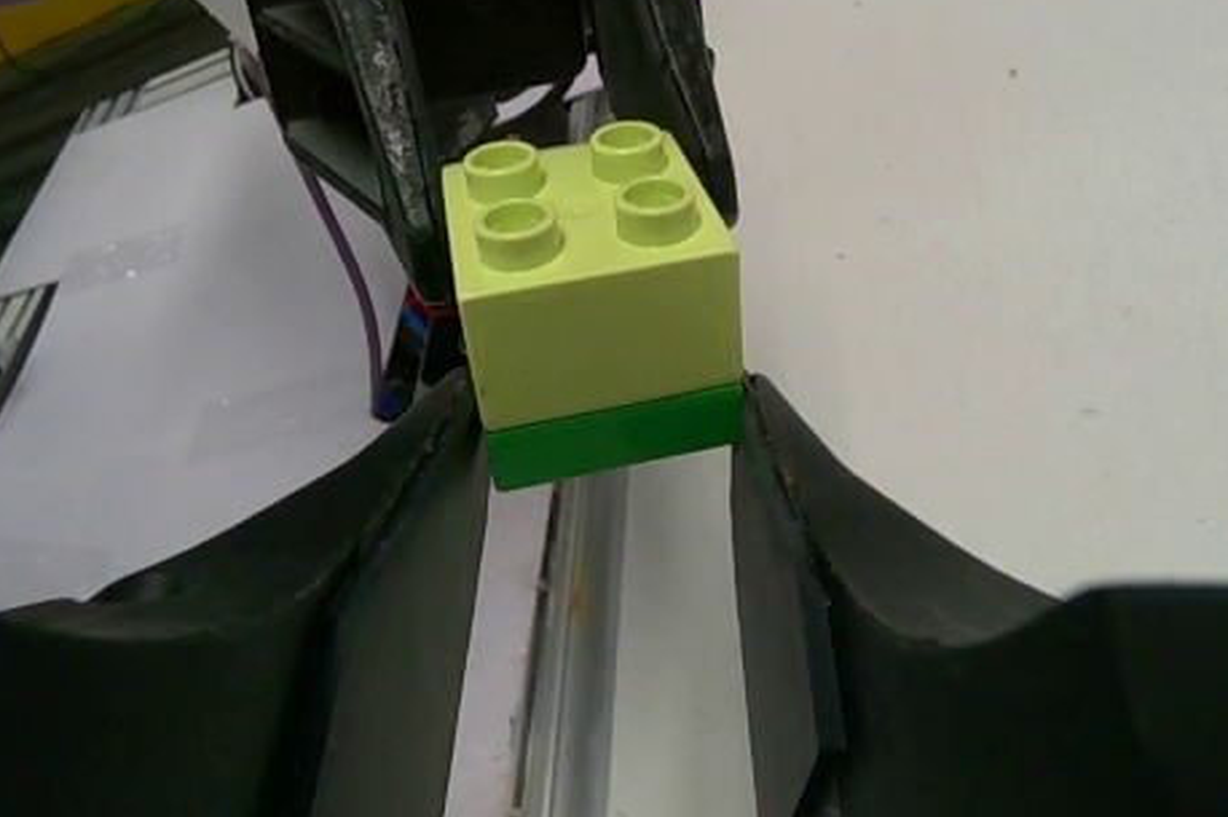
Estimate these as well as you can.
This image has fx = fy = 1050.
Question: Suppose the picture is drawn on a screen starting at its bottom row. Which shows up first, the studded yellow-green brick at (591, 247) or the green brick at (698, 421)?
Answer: The green brick.

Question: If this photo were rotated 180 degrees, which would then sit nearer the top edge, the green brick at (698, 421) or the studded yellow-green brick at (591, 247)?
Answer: The green brick.

